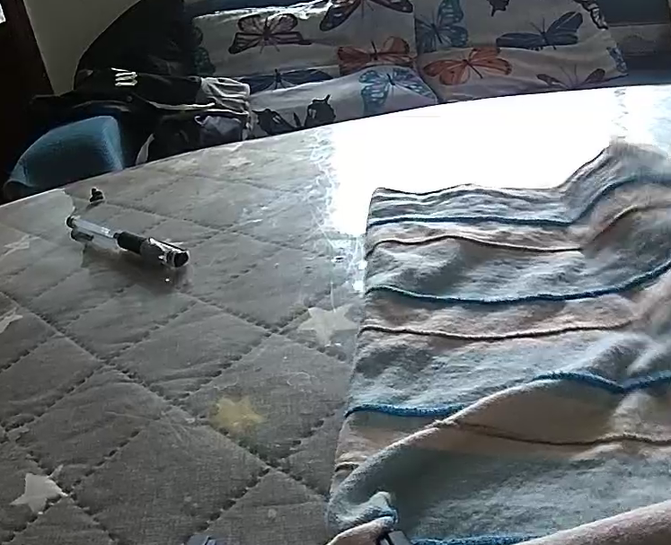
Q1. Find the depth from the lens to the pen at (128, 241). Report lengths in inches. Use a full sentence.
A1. The distance from the camera to the pen at (128, 241) is 14.5 inches.

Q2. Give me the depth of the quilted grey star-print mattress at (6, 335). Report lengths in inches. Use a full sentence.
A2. The quilted grey star-print mattress at (6, 335) appears at a camera distance of 12.5 inches.

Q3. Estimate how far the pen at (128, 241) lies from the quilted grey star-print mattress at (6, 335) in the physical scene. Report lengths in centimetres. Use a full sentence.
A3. The quilted grey star-print mattress at (6, 335) and the pen at (128, 241) are 8.8 centimetres apart.

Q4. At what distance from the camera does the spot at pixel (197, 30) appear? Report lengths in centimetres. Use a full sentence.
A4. The spot at pixel (197, 30) has a depth from the camera of 177.9 centimetres.

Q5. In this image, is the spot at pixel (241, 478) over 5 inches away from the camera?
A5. yep

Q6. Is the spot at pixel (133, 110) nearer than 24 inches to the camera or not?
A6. nope

